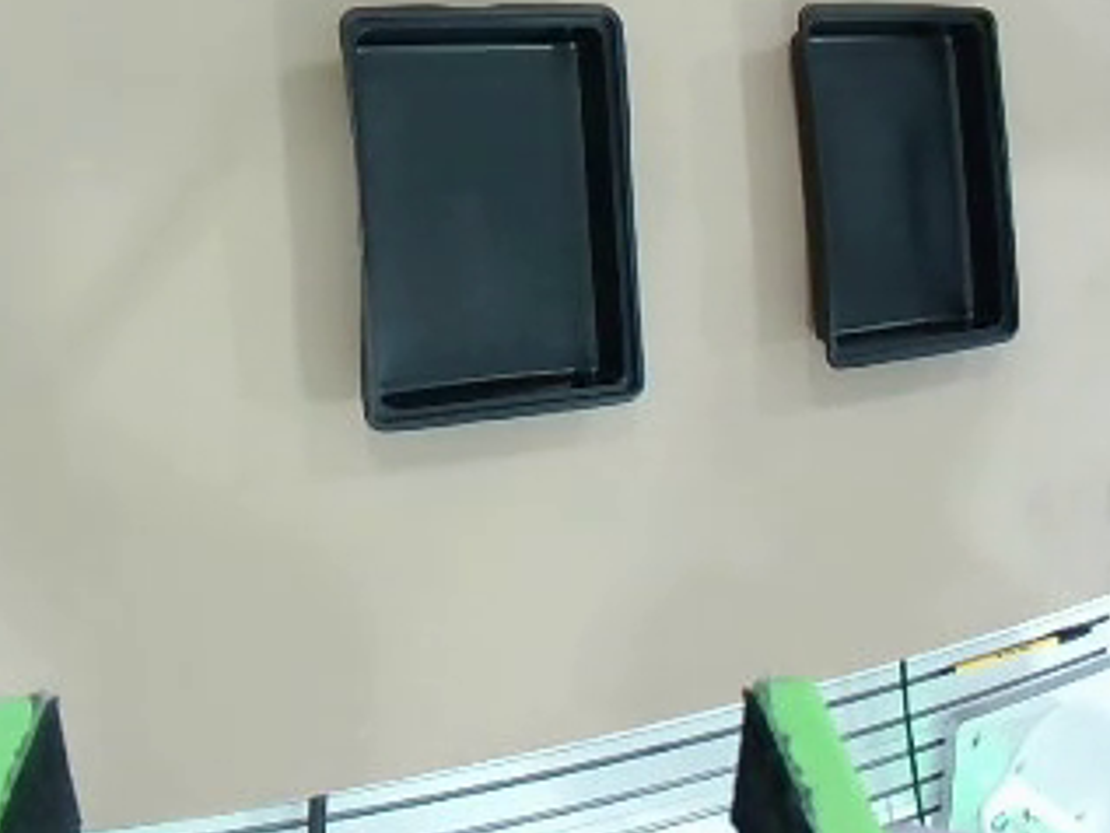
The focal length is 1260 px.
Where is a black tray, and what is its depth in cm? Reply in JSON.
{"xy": [491, 110], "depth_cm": 59.9}
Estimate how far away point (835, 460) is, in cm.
66.9
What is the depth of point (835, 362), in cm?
62.8
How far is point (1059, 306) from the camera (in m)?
0.711
